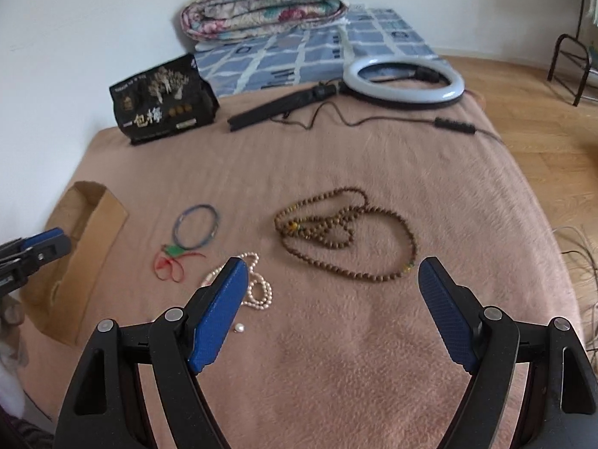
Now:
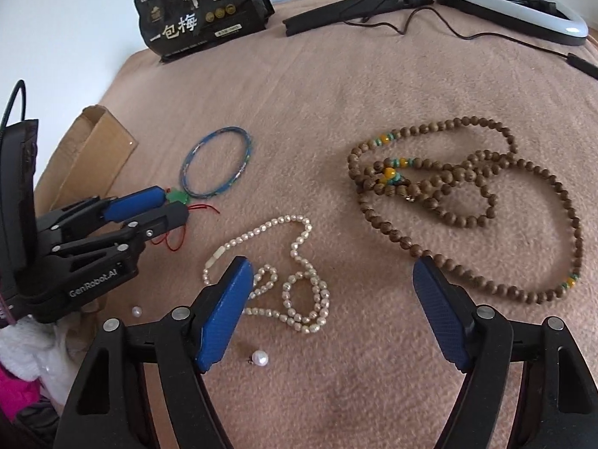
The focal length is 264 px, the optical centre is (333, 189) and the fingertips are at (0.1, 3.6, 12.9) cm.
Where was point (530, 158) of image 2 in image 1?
[380, 205]
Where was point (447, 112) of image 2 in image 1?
[331, 185]
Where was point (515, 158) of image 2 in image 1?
[367, 207]
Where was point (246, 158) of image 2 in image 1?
[216, 223]
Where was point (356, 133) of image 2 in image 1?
[278, 205]
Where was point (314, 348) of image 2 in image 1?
[267, 317]
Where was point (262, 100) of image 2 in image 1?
[221, 185]
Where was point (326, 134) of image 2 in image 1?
[262, 207]
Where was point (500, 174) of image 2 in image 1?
[360, 217]
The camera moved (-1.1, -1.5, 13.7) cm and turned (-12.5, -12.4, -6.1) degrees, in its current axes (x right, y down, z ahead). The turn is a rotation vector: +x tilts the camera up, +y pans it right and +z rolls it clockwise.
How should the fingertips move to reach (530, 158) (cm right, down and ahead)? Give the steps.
Same point in image 1: (380, 205)
Lens distortion: too large to triangulate
Depth ≈ 13.7 cm
Right of the camera ≈ 12.9 cm
Down from the camera ≈ -2.0 cm
Offset = (right, down, depth) - fingertips = (12.9, -2.0, 13.7) - (0.1, 3.6, 12.9) = (12.8, -5.6, 0.8) cm
Between the fingers? no
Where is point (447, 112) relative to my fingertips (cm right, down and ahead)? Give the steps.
Same point in image 1: (331, 185)
Lens distortion: too large to triangulate
Depth ≈ 17.2 cm
Right of the camera ≈ 8.2 cm
Down from the camera ≈ -5.6 cm
Offset = (right, down, depth) - fingertips = (8.2, -5.6, 17.2) - (0.1, 3.6, 12.9) = (8.1, -9.2, 4.3) cm
Between the fingers? no
